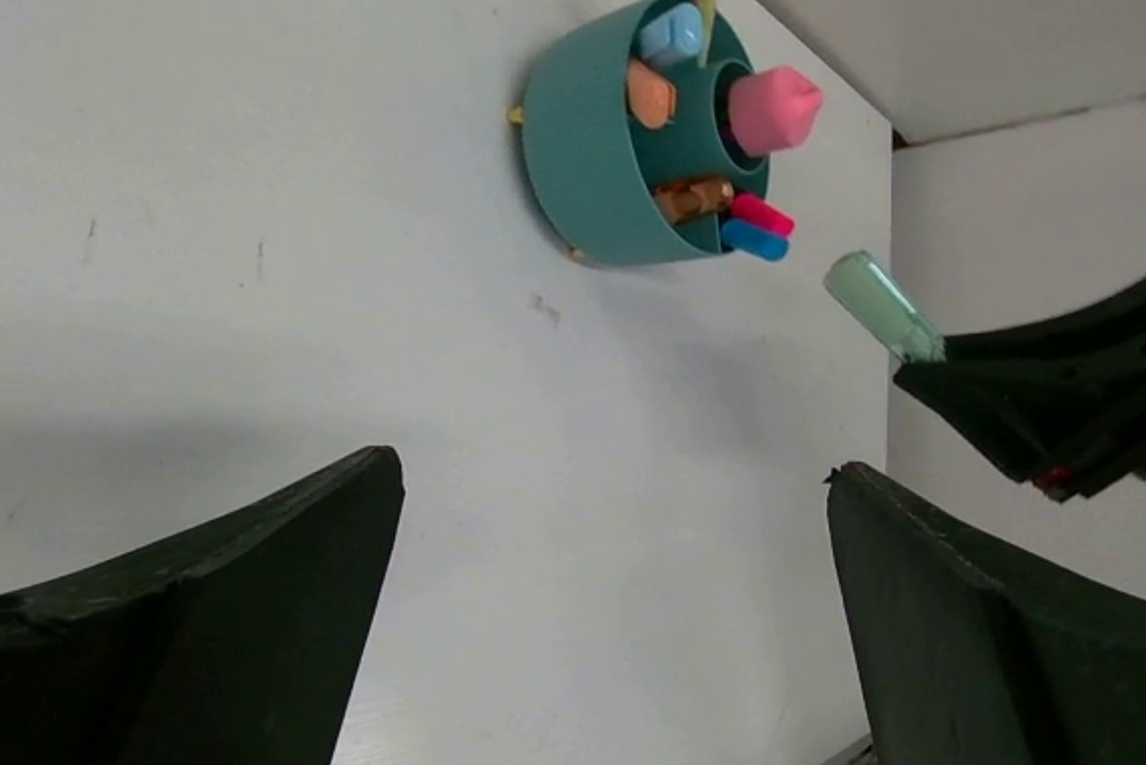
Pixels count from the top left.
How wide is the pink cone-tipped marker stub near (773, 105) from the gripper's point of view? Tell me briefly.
The true width of the pink cone-tipped marker stub near (773, 105) is 0.05m.
